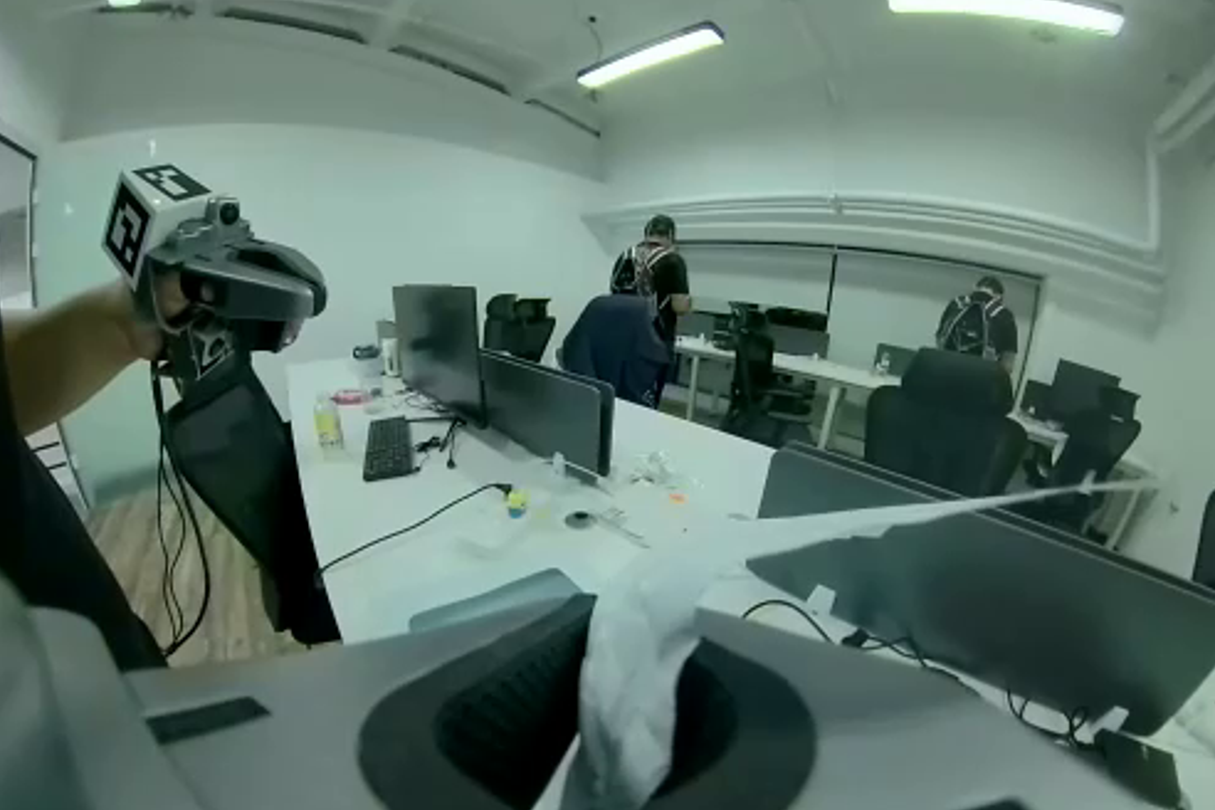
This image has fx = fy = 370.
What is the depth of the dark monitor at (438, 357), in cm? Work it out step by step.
Actual span ≈ 35.0 cm
Edge pixels: (433, 286), (443, 405)
Span in pixels = sqrt((443 - 433)^2 + (405 - 286)^2) = 119 px
Distance = focal length * actual span / span in pixels = 370 * 35.0 / 119 = 108.8 cm
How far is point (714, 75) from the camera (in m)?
2.804
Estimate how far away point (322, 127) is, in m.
2.094
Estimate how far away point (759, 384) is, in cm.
256.7
